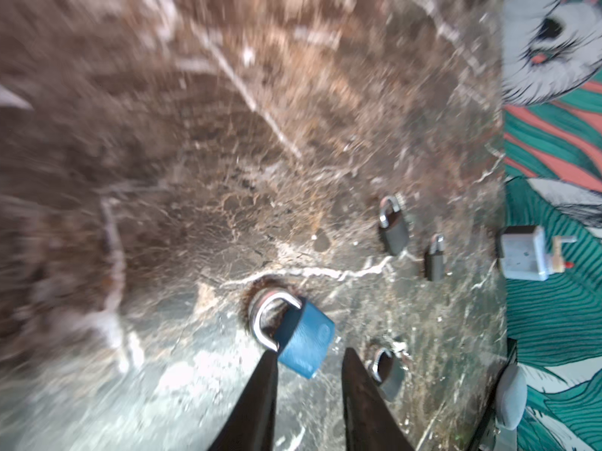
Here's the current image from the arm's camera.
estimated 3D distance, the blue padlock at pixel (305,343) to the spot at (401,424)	8 inches
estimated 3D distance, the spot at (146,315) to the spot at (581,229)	28 inches
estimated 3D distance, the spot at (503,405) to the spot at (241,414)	23 inches
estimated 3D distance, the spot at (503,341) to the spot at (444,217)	16 inches
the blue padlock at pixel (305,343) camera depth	6 inches
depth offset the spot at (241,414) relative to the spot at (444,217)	-10 inches
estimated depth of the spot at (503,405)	18 inches
